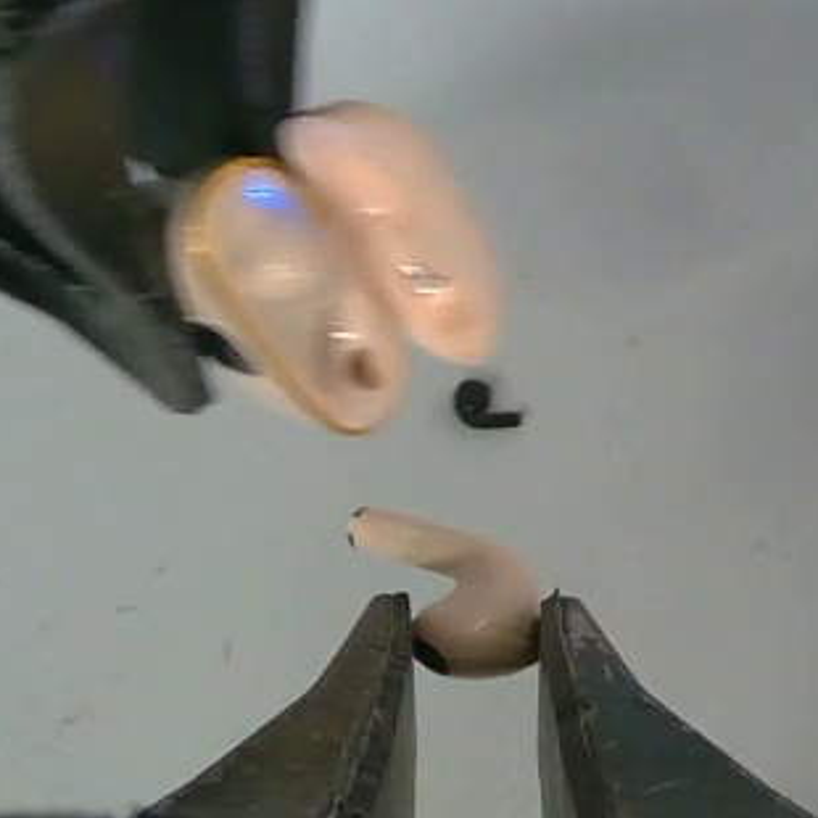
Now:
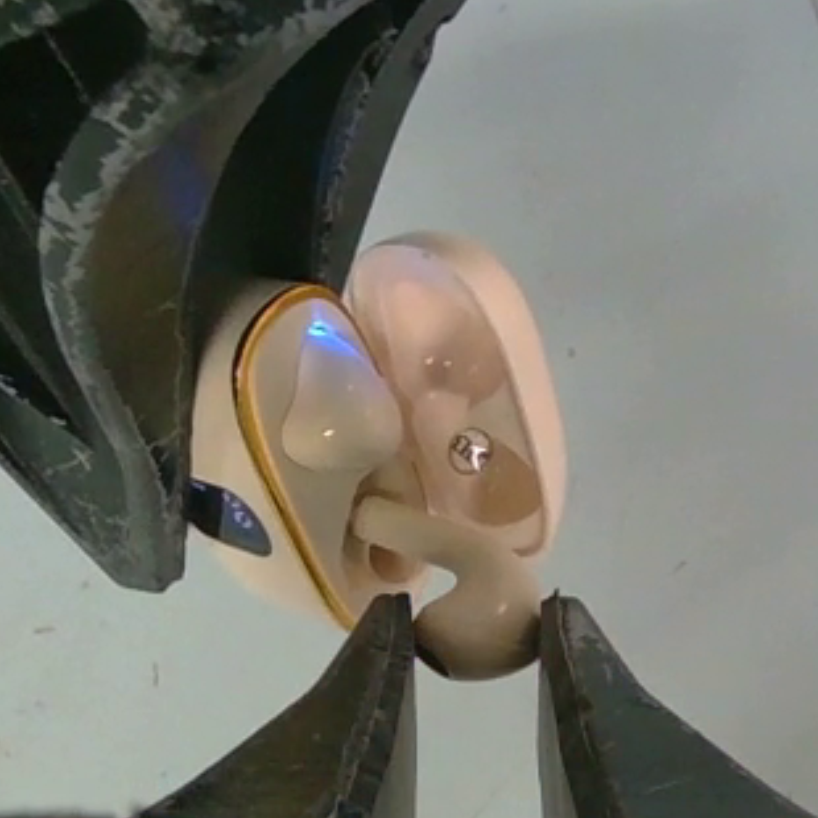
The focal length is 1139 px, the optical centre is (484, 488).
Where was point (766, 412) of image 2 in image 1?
out of view
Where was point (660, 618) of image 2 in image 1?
[738, 599]
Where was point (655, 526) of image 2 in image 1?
[730, 508]
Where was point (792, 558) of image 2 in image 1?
out of view
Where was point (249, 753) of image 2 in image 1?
on the gripper
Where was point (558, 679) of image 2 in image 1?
on the gripper
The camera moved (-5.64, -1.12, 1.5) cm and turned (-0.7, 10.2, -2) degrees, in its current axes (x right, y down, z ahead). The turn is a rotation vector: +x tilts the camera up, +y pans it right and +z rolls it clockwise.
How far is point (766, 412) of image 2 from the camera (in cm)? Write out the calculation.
Same point in image 1: out of view, so can't triangulate
Estimated depth ~ 53.8 cm
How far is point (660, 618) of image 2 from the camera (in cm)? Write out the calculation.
Same point in image 1: (738, 599)
Lens distortion: small
With the camera's turn undone = (738, 599) rotated by (0.7, -10.2, 2) degrees = (527, 588)
Shift in x = 527 - 660 = -133 px
Pixels from centre = 527 - 484 = 43 px
Depth = (focal length * move right - pixels from centre * move ahead) / shift = (1139 * (-5.64) - 43 * 1.5) / (-133) = (-6423.96 - 64.5) / (-133) = -6488.46 / (-133) = 48.8 cm
